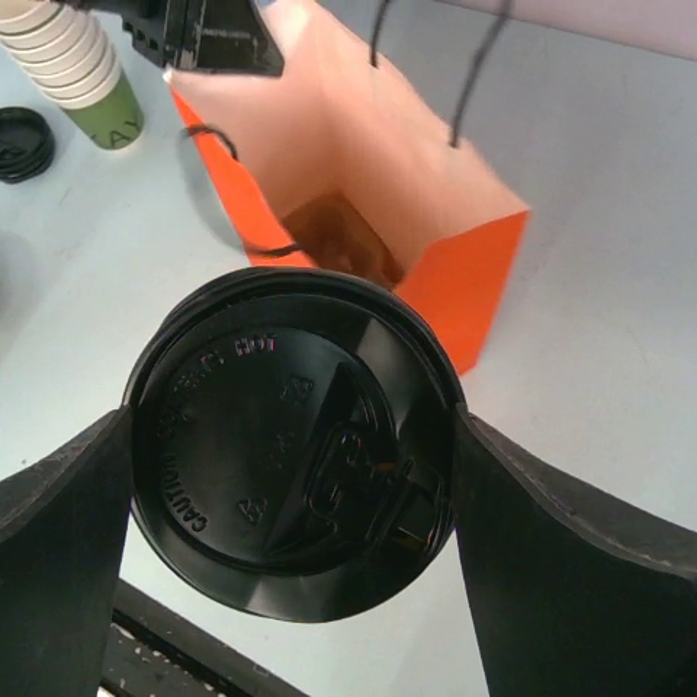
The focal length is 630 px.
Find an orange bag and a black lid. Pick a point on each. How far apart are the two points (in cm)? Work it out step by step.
Orange bag: pixel (347, 182), depth ≈ 56.0 cm
Black lid: pixel (296, 388), depth ≈ 14.5 cm
Difference across the image ≈ 16.4 cm
Depth difference = 56.0 − 14.5 = 41.5 cm
Total distance = √(difference across the image² + depth difference²) = √(16.4² + 41.5²) = 44.6 cm
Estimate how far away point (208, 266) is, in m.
0.66
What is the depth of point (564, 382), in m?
0.55
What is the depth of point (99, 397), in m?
0.63
